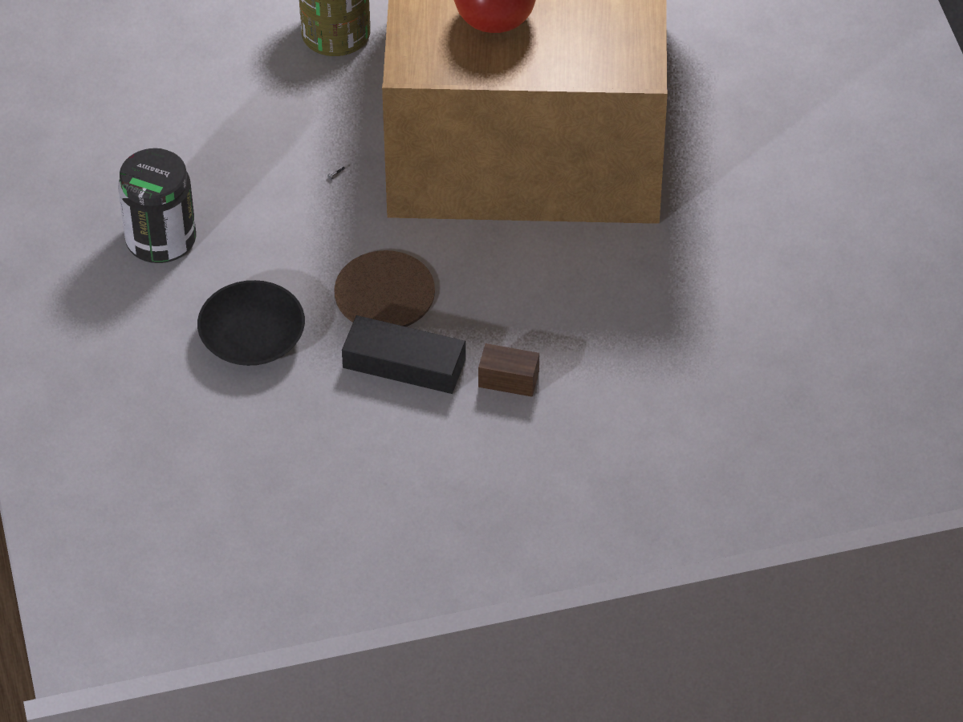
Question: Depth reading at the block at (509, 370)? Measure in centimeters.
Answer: Around 326 cm.

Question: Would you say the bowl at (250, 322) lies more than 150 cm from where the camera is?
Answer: yep

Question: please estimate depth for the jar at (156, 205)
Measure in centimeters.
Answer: The camera is 332 cm from the jar at (156, 205).

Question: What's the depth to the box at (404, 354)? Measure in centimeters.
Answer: It's 328 cm away.

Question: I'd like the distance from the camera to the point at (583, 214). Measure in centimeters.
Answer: Around 341 cm.

